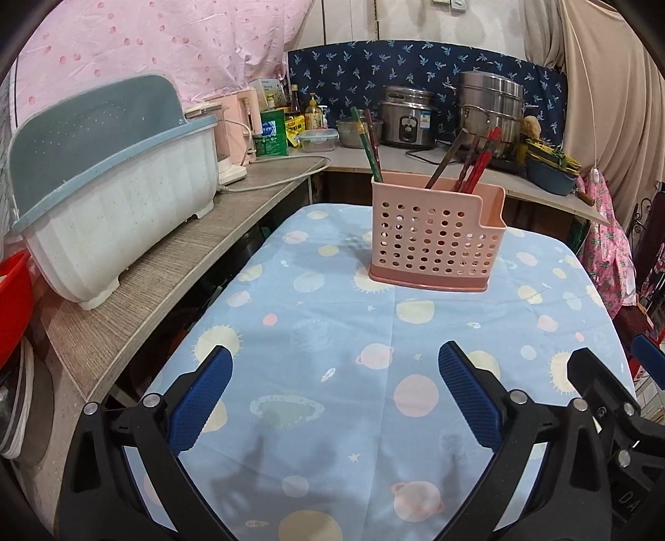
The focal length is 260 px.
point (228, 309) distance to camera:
337 millimetres
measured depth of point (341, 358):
272 millimetres
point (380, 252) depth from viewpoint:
346 millimetres
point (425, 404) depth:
218 millimetres
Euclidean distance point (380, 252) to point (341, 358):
153 millimetres
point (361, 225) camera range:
498 millimetres
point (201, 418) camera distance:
75 millimetres
